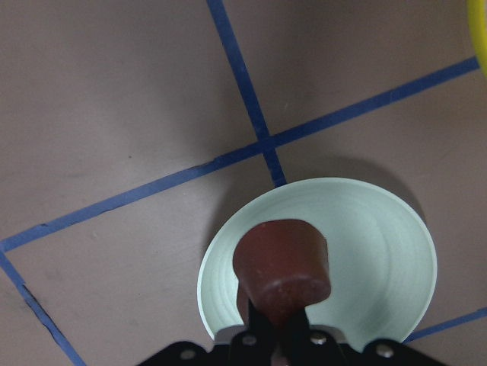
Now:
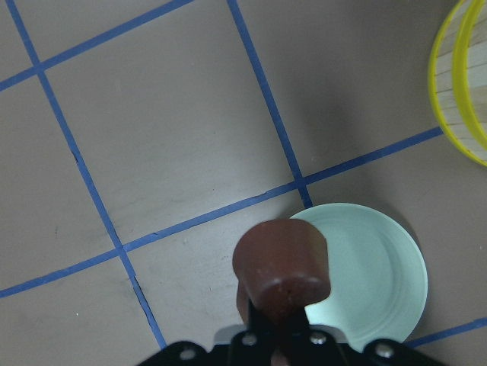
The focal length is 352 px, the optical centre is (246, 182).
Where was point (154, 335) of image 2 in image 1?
[68, 356]
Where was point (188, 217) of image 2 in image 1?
[94, 200]
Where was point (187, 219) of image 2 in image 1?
[93, 202]
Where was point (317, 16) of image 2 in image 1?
out of view
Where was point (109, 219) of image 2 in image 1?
out of view
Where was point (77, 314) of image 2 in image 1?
out of view
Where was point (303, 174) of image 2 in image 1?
[272, 132]
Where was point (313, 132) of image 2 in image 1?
[287, 62]
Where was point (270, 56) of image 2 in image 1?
out of view
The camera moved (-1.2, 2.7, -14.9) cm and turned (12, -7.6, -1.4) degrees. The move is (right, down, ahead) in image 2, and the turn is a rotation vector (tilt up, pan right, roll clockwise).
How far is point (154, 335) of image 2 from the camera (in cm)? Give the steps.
Same point in image 1: (68, 356)
Lens distortion: small
With the camera's turn undone = (68, 356) rotated by (-12, 7.6, 1.4) degrees = (99, 441)
Disparity in y = 441 - 335 = 106 px
Pixels from centre = 441 - 182 = 259 px
Depth = (focal length * move down - pixels from centre * move ahead) / disparity = (352 * 2.7 - 259 * (-14.9)) / 106 = (950.4 - (-3859.1)) / 106 = 4809.5 / 106 = 45.4 cm
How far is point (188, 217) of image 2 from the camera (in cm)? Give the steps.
Same point in image 1: (94, 200)
Lens distortion: small
With the camera's turn undone = (94, 200) rotated by (-12, 7.6, 1.4) degrees = (142, 270)
Disparity in y = 270 - 217 = 53 px
Pixels from centre = 270 - 182 = 88 px
Depth = (focal length * move down - pixels from centre * move ahead) / disparity = (352 * 2.7 - 88 * (-14.9)) / 53 = (950.4 - (-1311.2)) / 53 = 2261.6 / 53 = 42.7 cm
